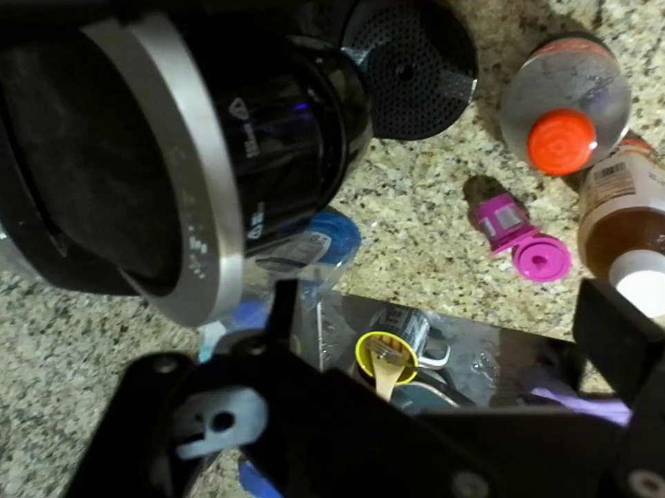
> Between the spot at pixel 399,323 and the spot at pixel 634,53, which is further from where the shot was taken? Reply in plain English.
The more distant is the spot at pixel 399,323.
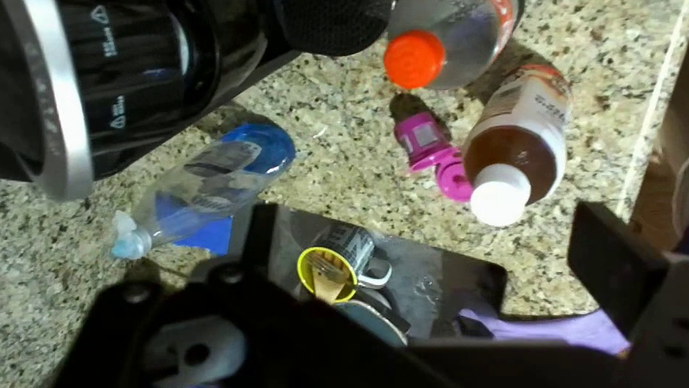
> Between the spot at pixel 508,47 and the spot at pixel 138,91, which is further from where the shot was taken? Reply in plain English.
The more distant is the spot at pixel 508,47.
